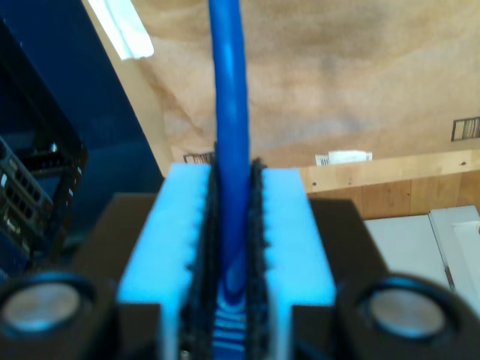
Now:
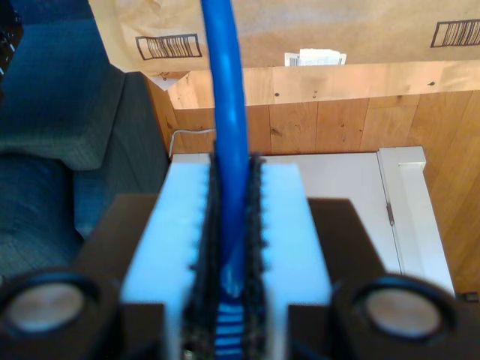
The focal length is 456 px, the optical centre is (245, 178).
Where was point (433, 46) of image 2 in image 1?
[453, 140]
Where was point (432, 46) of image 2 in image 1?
[453, 140]
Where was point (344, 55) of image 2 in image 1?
[370, 153]
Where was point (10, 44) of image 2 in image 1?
[78, 167]
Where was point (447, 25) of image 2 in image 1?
[463, 122]
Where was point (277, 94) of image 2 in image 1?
[314, 184]
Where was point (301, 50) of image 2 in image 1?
[330, 152]
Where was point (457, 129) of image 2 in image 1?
out of view
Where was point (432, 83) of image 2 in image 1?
[463, 163]
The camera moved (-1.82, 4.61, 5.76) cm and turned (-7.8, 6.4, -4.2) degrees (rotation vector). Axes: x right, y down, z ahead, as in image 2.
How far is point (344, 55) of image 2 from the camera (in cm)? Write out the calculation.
Same point in image 1: (370, 153)
Lens distortion: small
Without the rotation = (370, 153) rotated by (7.8, -6.4, 4.2) degrees = (322, 99)
Shift in y = 99 − 55 = 44 px
Pixels from centre = 99 − 178 = -79 px
Depth = (focal length × move down − pixels from centre × move ahead) / shift = (456 × 4.61 − (-79) × 5.76) / 44 = (2102.16 − (-455.04)) / 44 = 2557.2 / 44 = 58.1 cm
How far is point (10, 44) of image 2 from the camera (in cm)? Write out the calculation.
Same point in image 1: (78, 167)
Lens distortion: small
Without the rotation = (78, 167) rotated by (7.8, -6.4, 4.2) degrees = (18, 87)
Shift in y = 87 − 44 = 43 px
Pixels from centre = 87 − 178 = -91 px
Depth = (focal length × move down − pixels from centre × move ahead) / shift = (456 × 4.61 − (-91) × 5.76) / 43 = (2102.16 − (-524.16)) / 43 = 2626.32 / 43 = 61.1 cm
